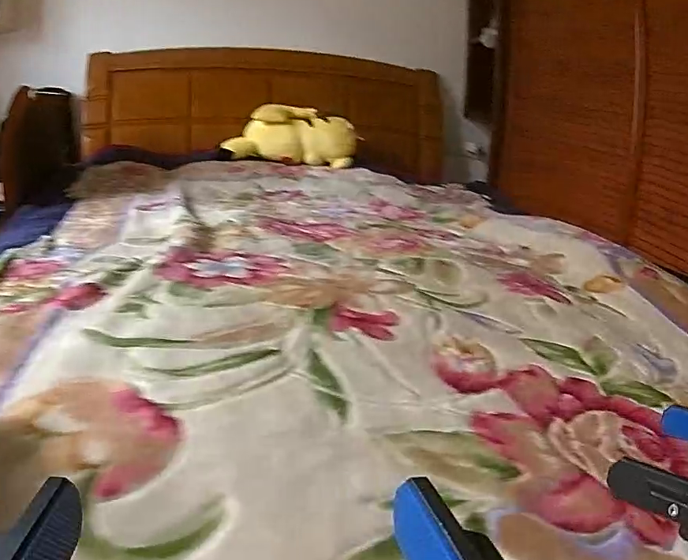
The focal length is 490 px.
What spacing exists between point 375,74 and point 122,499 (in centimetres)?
189.6

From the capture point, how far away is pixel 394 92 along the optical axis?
189.5 centimetres

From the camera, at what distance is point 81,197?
1.161 m

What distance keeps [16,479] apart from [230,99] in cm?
164.5

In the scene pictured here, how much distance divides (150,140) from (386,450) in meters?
1.562

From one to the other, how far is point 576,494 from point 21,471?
0.413 m

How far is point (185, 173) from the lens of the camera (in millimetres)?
1408

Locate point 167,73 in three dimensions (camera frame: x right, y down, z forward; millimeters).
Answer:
(-592, -773, 1580)

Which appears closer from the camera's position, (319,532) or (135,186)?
(319,532)

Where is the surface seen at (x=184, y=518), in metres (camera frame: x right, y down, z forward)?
(-0.090, 0.139, 0.249)

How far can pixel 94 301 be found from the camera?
0.533 metres

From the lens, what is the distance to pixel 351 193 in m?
1.433

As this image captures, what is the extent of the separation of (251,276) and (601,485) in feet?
1.700

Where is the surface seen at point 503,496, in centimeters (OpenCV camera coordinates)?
(12.4, 15.0, 31.8)

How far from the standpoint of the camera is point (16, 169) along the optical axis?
94.1cm

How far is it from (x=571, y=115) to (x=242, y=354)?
1375mm

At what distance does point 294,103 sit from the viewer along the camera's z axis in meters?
1.759

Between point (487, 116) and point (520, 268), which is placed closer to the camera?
point (520, 268)

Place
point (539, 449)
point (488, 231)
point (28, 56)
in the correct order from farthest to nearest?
point (28, 56), point (488, 231), point (539, 449)

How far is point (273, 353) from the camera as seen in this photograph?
470mm

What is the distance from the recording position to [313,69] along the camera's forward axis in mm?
1764

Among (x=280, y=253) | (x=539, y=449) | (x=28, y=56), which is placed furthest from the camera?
(x=28, y=56)
